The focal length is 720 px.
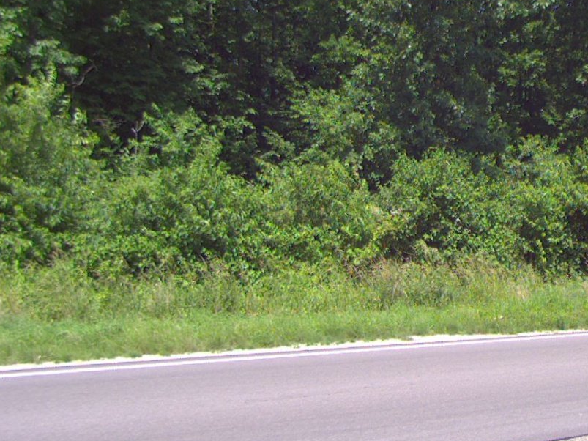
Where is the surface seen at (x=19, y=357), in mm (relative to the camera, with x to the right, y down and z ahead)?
(-2921, 1426, 8286)

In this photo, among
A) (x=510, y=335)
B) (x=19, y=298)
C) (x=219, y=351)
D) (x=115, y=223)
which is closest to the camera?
(x=219, y=351)

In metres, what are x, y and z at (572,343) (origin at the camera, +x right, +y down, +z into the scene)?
(3.56, 1.51, 8.80)

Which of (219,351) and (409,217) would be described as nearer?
(219,351)

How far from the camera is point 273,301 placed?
38.8 ft

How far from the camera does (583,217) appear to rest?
58.8ft

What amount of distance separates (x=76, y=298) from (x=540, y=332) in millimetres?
6602

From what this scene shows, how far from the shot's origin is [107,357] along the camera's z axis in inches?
320

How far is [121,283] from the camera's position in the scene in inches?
433

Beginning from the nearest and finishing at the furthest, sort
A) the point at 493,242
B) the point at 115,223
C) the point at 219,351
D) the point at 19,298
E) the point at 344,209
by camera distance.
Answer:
the point at 219,351, the point at 19,298, the point at 115,223, the point at 344,209, the point at 493,242

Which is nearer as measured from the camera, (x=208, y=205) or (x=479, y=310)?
(x=479, y=310)

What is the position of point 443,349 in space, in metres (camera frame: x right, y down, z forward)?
(1.82, 1.50, 8.56)

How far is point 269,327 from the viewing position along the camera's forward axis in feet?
31.6

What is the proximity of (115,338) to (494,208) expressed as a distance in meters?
9.99

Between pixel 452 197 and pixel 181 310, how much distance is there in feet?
24.7

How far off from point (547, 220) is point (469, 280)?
16.8 ft

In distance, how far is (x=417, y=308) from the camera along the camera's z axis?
434 inches

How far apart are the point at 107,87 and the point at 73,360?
63.5ft

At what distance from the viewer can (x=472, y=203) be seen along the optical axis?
16750mm

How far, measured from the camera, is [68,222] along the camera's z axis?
13.7 metres

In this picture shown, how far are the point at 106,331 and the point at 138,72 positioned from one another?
17.2 meters

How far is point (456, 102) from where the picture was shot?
2300 cm

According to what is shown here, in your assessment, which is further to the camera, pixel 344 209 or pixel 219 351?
pixel 344 209
